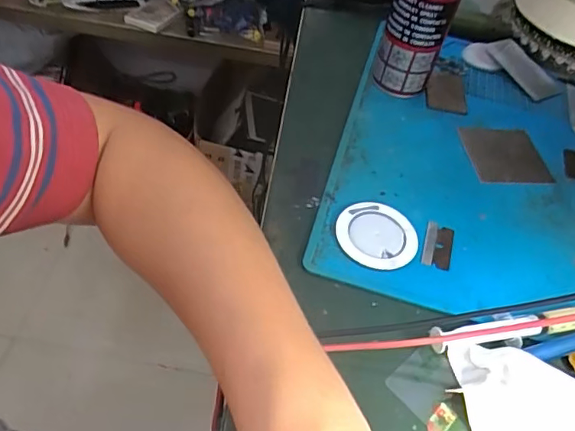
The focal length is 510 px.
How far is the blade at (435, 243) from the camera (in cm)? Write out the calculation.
Endpoints: (445, 227), (437, 268)
Physical span ≈ 3.0 cm
Span in pixels = √((445 − 437)² + (268 − 227)²) = 42 px
Depth = focal length × physical span ÷ span in pixels = 510 × 3.0 ÷ 42 = 36.4 cm
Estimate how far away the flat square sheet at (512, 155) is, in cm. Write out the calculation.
Endpoints: (458, 128), (554, 182)
Physical span ≈ 9.3 cm
Span in pixels = √((554 − 458)² + (182 − 128)²) = 110 px
Depth = focal length × physical span ÷ span in pixels = 510 × 9.3 ÷ 110 = 43.1 cm
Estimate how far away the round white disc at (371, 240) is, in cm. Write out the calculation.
Endpoints: (335, 234), (417, 234)
Physical span ≈ 5.7 cm
Span in pixels = 417 − 335 = 82 px
Depth = focal length × physical span ÷ span in pixels = 510 × 5.7 ÷ 82 = 35.5 cm
